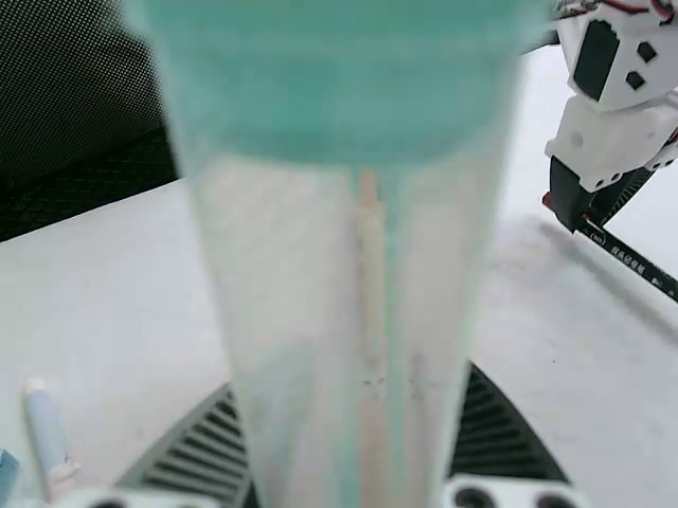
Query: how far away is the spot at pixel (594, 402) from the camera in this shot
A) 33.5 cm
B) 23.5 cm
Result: B
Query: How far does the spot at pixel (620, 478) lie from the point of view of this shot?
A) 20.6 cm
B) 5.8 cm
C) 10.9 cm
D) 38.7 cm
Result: A
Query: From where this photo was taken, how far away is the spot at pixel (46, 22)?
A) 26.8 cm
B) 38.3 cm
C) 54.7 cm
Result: C
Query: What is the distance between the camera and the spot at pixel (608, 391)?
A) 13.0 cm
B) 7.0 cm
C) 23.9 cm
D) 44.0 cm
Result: C
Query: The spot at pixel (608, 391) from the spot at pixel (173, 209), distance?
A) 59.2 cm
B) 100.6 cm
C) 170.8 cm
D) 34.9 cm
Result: D
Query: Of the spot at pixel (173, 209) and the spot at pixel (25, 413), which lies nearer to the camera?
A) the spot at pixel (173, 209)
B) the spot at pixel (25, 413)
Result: B
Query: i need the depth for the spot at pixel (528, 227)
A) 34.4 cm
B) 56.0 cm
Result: A
